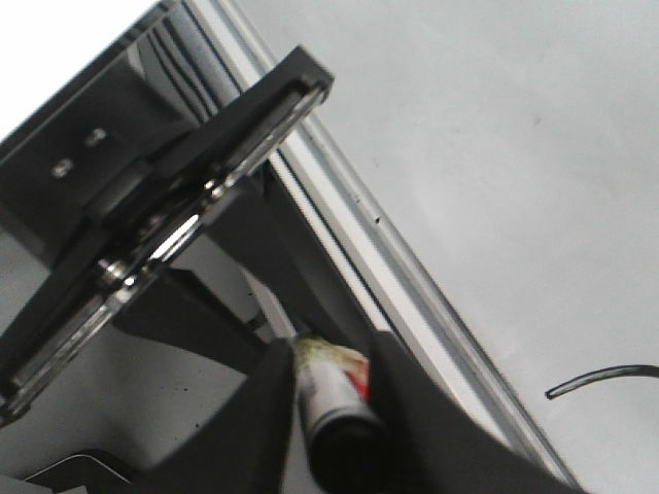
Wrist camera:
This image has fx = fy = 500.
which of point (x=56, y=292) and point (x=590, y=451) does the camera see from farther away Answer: point (x=590, y=451)
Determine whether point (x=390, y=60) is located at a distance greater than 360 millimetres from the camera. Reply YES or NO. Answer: NO
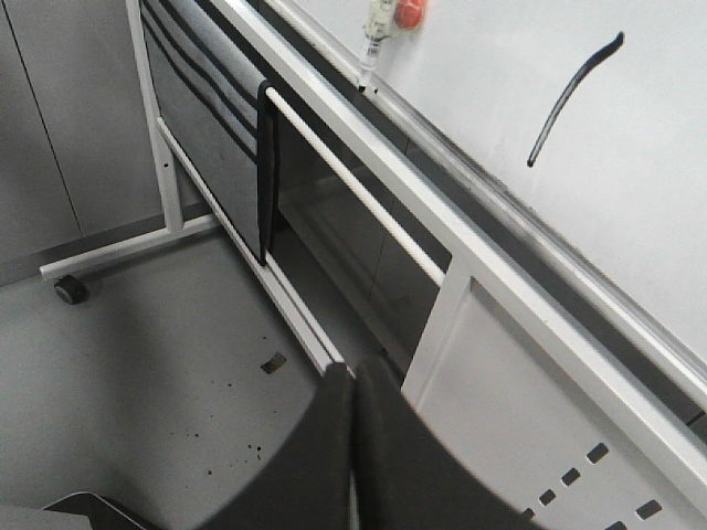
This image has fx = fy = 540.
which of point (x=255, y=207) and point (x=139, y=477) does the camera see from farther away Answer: point (x=139, y=477)
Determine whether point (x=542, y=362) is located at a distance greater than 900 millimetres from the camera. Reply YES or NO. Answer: NO
